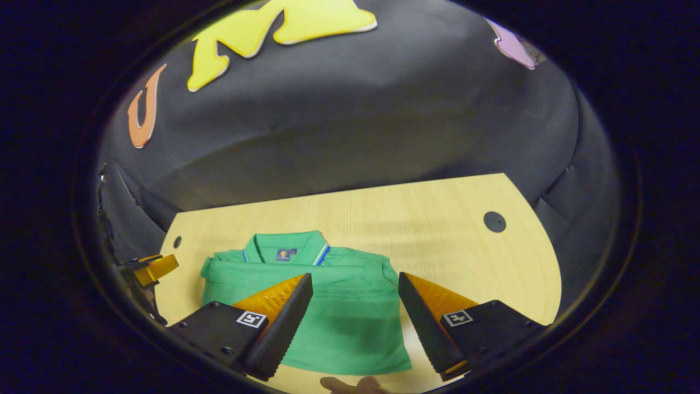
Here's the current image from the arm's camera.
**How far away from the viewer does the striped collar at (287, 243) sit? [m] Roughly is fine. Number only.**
0.30

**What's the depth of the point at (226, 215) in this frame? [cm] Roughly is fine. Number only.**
38

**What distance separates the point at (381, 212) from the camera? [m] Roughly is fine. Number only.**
0.33

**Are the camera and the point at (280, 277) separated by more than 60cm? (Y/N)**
N

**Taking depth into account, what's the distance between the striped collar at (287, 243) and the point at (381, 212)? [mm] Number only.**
188

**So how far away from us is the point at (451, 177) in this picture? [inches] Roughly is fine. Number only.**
14

